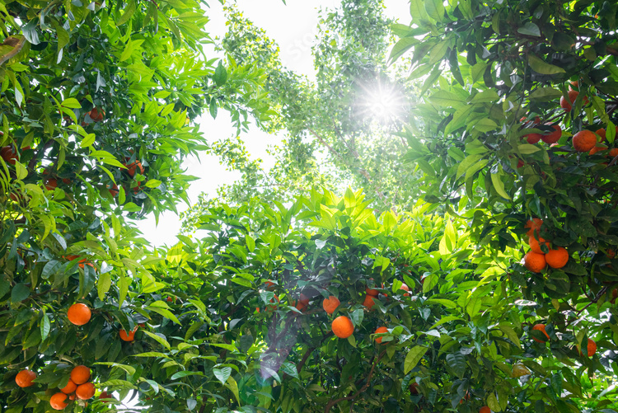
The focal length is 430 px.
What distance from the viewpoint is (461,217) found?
5.20 ft

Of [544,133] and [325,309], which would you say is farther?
[325,309]

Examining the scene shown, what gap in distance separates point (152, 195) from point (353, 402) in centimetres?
164

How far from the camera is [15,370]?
6.00 ft

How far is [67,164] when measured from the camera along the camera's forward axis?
2.18 metres

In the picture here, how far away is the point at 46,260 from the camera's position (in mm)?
1485

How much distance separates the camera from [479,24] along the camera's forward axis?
1.27m

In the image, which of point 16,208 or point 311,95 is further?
point 311,95

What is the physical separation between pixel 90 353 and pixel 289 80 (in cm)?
644

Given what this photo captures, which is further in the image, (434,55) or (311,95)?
(311,95)

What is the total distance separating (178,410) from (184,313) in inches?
20.9

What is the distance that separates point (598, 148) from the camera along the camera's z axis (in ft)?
4.89

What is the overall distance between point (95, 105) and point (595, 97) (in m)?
2.17

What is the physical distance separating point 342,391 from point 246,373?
0.44 metres

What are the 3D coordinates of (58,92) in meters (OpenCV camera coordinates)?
(-1.13, -0.51, 2.03)

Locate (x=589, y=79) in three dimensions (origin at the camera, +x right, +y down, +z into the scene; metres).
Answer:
(0.84, -0.38, 1.25)

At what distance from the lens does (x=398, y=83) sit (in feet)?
23.9

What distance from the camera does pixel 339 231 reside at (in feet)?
5.75

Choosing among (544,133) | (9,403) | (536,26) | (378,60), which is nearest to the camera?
(536,26)

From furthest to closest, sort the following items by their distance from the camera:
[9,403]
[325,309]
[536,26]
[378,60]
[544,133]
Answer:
1. [378,60]
2. [9,403]
3. [325,309]
4. [544,133]
5. [536,26]

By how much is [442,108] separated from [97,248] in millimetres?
1279

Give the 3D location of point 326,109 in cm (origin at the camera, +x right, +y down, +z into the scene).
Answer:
(32, -166, 740)

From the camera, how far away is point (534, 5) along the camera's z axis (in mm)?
1239
